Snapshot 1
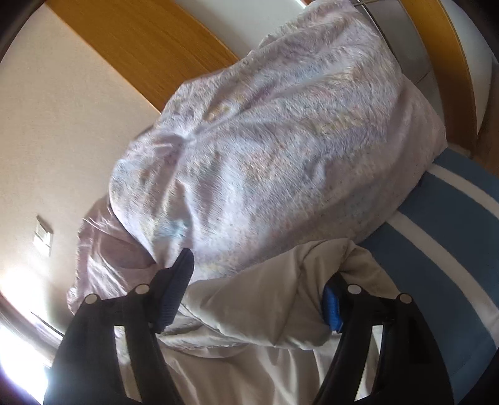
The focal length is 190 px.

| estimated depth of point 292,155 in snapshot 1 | 7.0 in |
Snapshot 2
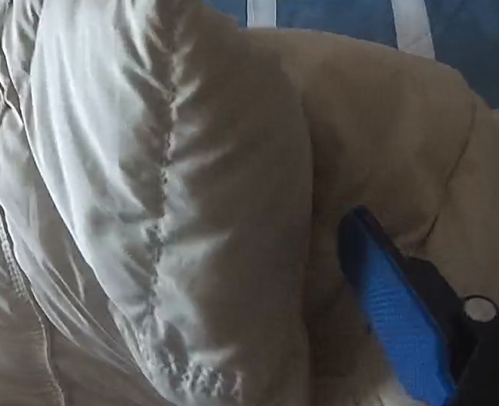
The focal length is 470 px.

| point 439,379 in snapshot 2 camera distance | 3.0 in |
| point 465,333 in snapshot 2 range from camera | 3.1 in |
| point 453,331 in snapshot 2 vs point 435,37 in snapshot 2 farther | point 435,37 in snapshot 2 |
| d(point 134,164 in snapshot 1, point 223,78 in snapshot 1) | 5.9 in |
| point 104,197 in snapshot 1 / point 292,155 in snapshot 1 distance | 13.4 in |
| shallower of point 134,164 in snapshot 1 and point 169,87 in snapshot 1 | point 134,164 in snapshot 1 |
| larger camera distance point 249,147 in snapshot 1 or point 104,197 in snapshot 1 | point 104,197 in snapshot 1 |
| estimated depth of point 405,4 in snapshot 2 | 13.2 in |
